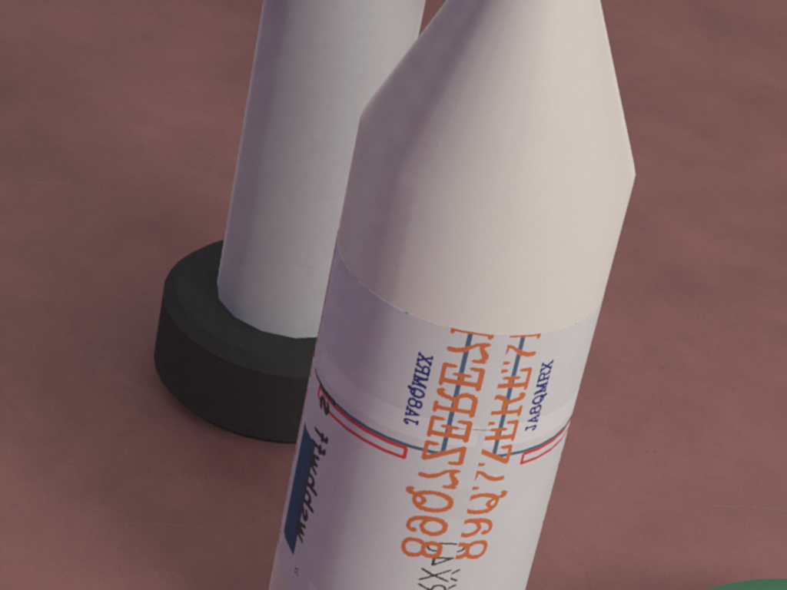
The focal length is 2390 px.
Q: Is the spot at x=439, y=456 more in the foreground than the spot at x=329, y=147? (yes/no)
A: yes
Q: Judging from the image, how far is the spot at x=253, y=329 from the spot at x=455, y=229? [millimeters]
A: 218 millimeters
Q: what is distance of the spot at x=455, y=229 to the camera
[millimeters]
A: 618 millimeters
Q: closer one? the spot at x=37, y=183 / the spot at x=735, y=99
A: the spot at x=37, y=183
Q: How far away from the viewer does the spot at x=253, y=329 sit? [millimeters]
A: 824 millimeters
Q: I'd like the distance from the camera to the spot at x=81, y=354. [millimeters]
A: 855 millimeters
